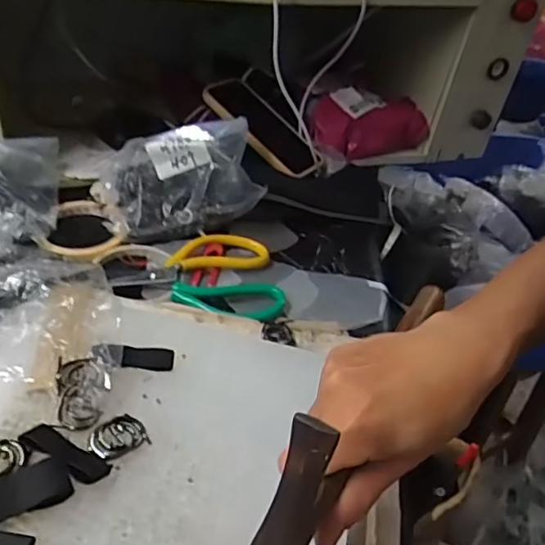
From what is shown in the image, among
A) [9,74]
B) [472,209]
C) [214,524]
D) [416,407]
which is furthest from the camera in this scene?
[472,209]

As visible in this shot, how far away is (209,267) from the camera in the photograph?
0.553 metres

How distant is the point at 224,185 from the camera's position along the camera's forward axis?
1.958 feet

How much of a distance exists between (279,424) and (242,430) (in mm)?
25

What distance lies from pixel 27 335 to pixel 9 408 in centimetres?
5.8

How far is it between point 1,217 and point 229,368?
0.269 metres

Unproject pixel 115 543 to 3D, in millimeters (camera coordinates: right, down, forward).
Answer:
(-85, 147, 306)

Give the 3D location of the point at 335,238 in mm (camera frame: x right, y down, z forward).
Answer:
(71, -38, 632)

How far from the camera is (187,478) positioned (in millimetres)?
341

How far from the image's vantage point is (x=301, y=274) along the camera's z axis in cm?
58.0

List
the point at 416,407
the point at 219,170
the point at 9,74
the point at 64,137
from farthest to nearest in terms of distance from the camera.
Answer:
the point at 9,74
the point at 64,137
the point at 219,170
the point at 416,407

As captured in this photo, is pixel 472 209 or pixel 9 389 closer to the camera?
pixel 9 389

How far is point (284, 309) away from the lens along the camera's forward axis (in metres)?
0.522

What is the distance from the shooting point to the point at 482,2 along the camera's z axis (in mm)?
667

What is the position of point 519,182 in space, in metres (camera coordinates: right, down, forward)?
(0.480, -0.176, 1.101)

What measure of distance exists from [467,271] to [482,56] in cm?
35.2

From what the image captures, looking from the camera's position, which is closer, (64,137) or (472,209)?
(64,137)

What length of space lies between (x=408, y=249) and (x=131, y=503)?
17.98 inches

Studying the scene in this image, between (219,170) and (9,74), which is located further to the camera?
(9,74)

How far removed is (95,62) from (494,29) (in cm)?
51.4

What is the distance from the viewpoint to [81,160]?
26.23 inches

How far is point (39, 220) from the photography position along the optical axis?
1.837 ft

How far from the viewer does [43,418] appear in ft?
1.176
